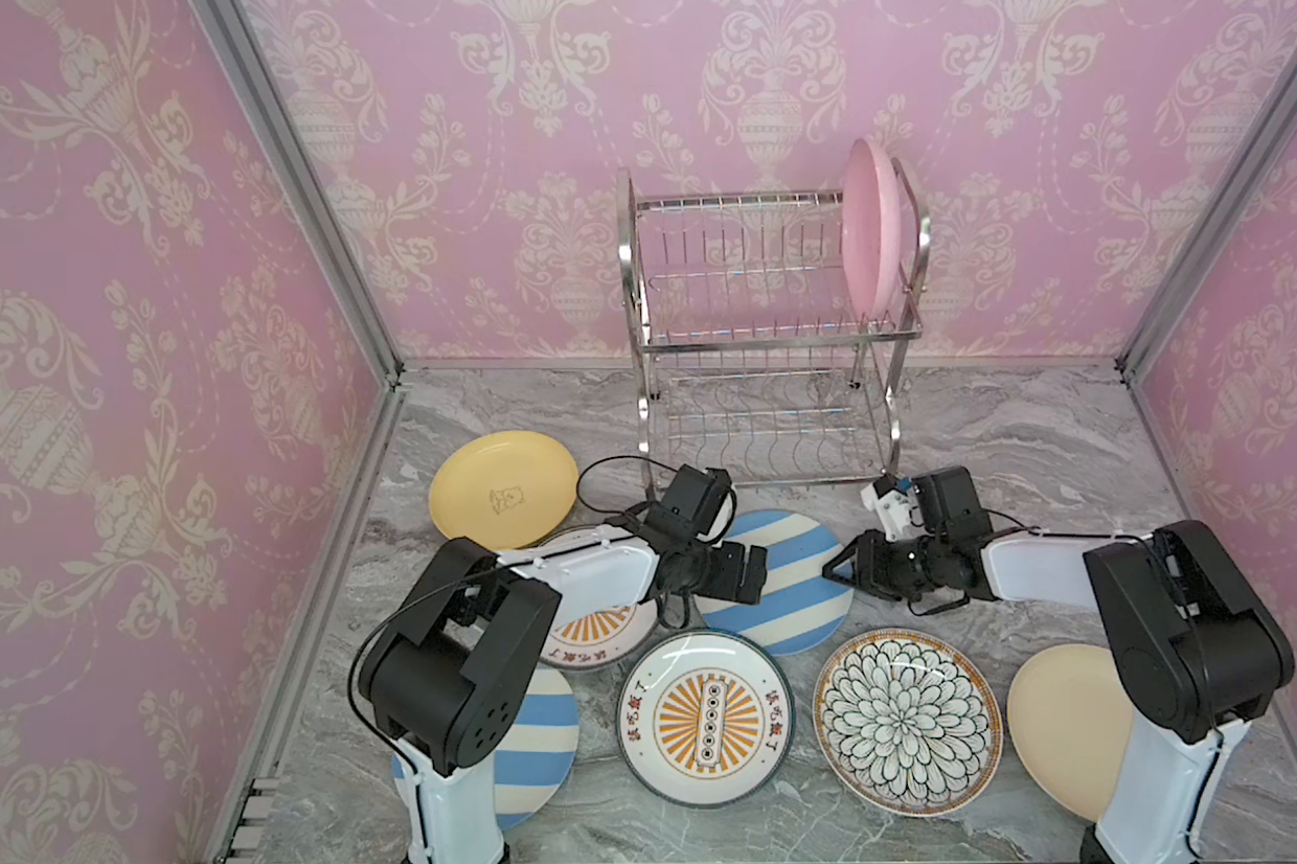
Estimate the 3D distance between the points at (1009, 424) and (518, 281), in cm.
76.5
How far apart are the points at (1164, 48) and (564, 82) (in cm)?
69.5
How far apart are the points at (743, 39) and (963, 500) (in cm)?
57.2
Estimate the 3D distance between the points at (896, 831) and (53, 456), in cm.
85.6
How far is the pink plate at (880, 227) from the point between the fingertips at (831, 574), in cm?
43.9
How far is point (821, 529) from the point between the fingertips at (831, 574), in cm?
6.9
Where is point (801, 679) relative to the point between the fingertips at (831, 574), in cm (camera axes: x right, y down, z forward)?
-4.4, 11.0, -7.2
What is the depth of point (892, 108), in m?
0.946
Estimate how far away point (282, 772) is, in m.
0.858
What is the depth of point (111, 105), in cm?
71.3
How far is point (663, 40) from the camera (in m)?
0.881
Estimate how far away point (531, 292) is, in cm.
116.9
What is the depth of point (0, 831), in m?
0.608
